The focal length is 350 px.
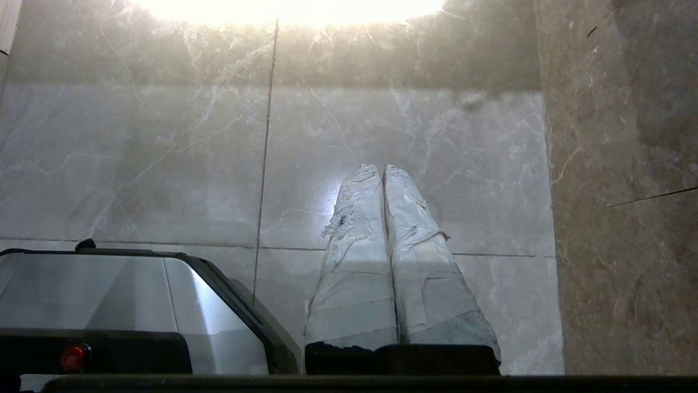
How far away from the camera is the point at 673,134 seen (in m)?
0.41

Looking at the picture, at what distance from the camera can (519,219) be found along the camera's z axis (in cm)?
64.4

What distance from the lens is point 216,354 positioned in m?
0.39

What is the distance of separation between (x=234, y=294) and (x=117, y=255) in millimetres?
141

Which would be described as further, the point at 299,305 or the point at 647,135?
the point at 299,305

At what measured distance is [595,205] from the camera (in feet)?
1.75

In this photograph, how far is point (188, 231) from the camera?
25.43 inches

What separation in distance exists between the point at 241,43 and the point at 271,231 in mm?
397

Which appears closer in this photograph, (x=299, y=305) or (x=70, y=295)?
(x=70, y=295)

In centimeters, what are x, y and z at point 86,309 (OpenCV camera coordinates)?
(-29.8, 12.6, 38.7)

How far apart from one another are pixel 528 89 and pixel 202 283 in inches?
26.99

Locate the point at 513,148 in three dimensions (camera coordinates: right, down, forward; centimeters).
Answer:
(31.6, -9.6, 67.3)

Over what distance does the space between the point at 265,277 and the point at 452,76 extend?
53.7 cm

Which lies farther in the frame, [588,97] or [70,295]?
[588,97]

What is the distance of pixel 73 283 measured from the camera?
39.3cm

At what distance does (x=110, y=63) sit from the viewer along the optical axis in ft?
2.34

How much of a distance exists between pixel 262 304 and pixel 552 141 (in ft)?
2.03

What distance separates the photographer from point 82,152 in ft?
2.22

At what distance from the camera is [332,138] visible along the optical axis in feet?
2.22

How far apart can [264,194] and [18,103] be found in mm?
546

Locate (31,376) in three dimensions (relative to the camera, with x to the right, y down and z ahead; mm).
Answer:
(-345, 193, 371)
